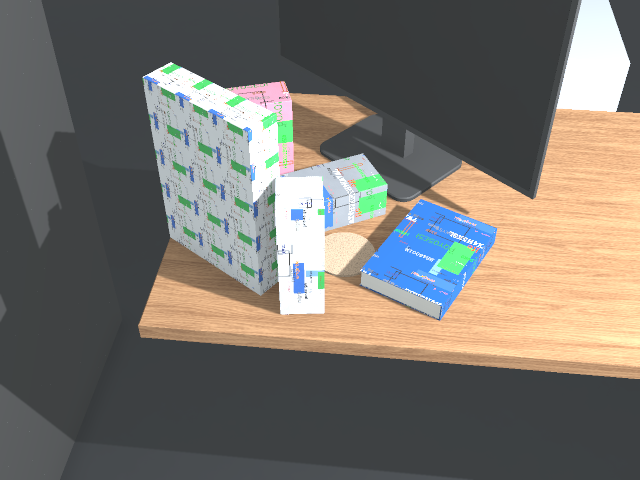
From the coaster @ (346, 254) to the spot at (423, 289) it is 15 centimeters.
The distance between the lens and the box @ (216, 173) is 109 centimeters.
From the spot at (626, 279) to the monitor @ (437, 82) it is 42 centimeters.
